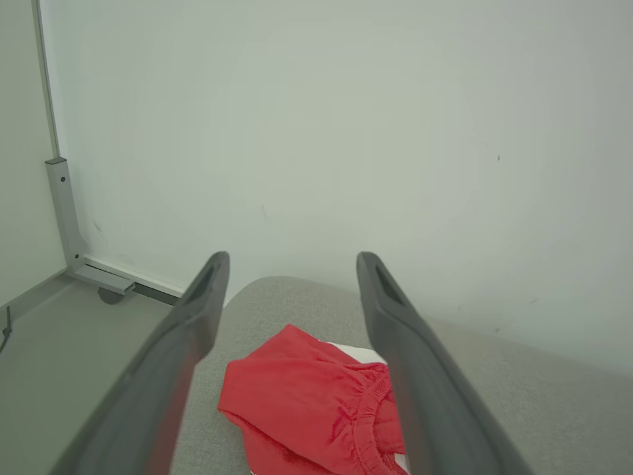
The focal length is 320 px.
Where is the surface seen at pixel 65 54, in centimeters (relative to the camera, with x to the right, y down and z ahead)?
(-52.3, -38.4, 60.4)

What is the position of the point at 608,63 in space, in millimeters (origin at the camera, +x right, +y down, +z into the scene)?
(401, -238, 451)

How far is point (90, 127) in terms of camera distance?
668mm

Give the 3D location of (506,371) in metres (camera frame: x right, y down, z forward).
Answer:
(0.236, 0.168, 0.425)

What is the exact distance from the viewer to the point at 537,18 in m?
0.45

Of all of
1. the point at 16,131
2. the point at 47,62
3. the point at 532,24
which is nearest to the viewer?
the point at 532,24

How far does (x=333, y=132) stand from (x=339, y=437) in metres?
0.46

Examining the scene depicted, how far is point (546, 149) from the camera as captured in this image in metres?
0.51

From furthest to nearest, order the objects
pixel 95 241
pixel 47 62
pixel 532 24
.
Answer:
pixel 95 241 → pixel 47 62 → pixel 532 24

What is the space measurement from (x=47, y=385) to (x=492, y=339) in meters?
0.77

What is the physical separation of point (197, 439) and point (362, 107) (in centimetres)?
50.9

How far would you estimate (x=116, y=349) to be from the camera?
2.151 ft

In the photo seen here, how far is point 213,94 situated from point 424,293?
1.848ft

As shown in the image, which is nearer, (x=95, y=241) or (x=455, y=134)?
(x=455, y=134)

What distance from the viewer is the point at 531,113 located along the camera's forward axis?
19.55 inches

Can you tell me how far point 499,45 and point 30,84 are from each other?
2.627 feet

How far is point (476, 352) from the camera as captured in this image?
0.45 m

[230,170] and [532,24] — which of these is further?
[230,170]

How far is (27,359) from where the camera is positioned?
0.59 metres

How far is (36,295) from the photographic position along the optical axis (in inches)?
27.53

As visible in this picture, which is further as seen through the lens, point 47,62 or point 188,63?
point 47,62

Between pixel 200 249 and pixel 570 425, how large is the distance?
2.296 feet

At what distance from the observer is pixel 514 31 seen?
0.46 meters
